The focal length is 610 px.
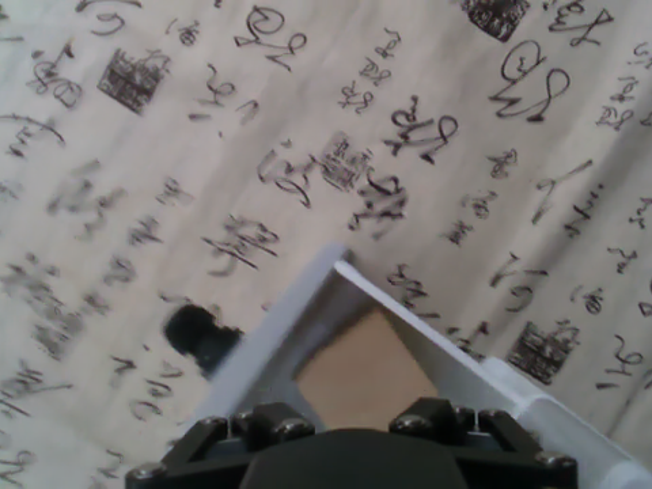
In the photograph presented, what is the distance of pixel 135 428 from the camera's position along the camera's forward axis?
1.275 ft

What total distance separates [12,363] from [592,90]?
39.7 cm

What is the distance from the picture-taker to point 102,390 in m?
0.389

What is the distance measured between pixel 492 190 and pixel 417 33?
0.357ft

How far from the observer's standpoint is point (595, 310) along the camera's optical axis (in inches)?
14.88

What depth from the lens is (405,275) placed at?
1.253ft

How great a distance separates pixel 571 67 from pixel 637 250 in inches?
4.82

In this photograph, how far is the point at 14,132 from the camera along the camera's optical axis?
0.391 metres

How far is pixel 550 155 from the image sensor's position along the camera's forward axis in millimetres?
377

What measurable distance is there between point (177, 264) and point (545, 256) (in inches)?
9.05

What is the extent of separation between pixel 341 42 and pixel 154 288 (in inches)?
7.57

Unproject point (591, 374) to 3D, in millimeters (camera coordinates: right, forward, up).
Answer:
(167, 379, -82)

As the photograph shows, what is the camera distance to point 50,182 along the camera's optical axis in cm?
39.0

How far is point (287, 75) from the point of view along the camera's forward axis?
1.258ft

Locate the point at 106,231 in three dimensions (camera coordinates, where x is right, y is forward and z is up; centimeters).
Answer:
(-13.5, 39.0, 0.8)

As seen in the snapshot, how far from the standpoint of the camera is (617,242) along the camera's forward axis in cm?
37.6

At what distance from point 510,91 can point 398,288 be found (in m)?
0.142

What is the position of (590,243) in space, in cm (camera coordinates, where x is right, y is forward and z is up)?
(16.6, 37.7, 0.0)
